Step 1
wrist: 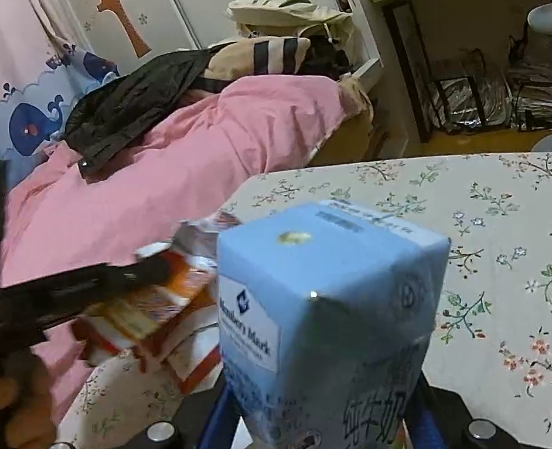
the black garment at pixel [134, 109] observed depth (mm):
810
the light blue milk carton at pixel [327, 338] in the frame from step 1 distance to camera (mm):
66
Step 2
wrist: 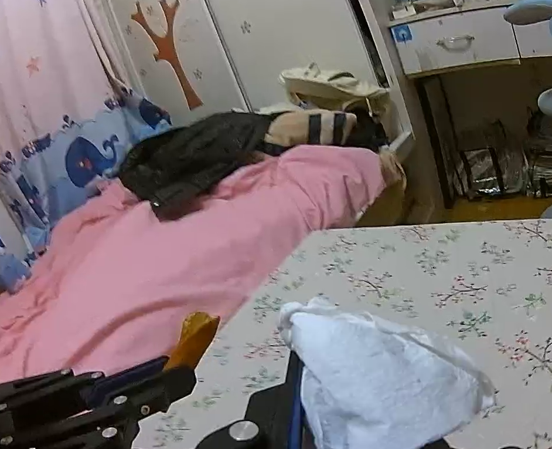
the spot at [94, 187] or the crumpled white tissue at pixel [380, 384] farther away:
spot at [94, 187]
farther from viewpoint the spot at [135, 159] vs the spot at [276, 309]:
spot at [135, 159]
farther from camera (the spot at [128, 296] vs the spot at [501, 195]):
spot at [501, 195]
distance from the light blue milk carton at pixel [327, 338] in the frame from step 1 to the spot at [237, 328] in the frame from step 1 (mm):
25
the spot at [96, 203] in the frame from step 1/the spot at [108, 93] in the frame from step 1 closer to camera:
spot at [96, 203] in the frame from step 1
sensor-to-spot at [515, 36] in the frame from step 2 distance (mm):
847
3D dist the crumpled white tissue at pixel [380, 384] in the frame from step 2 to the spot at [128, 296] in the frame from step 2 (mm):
479
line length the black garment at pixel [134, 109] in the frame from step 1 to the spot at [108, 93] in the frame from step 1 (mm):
502
